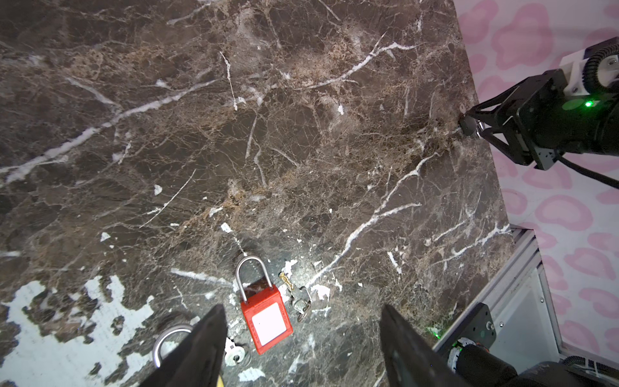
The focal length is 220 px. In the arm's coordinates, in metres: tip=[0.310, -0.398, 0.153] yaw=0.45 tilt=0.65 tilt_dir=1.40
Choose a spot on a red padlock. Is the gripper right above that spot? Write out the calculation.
Red padlock: pixel (268, 322)
Spot straight below the gripper: (242, 253)
Gap right in the image ≈ 0.021 m
Gap up in the image ≈ -0.061 m
Image right, in the arm's axes = (cos(yaw), sin(yaw)) = (cos(0.45), sin(0.45)) = (0.900, 0.435)
Image up, in the arm's axes = (-sin(yaw), cos(yaw)) = (-0.435, 0.900)
Move = gap right × image right + gap up × image up = 0.021 × (0.900, 0.435) + (-0.061) × (-0.435, 0.900) = (0.045, -0.046) m
Goal = tip + move = (0.310, -0.398) + (0.045, -0.046) = (0.355, -0.444) m
Distance to move = √(0.045² + (-0.046)²) = 0.064 m
Lined up (within 0.02 m)? 0.064 ≥ 0.02, so no
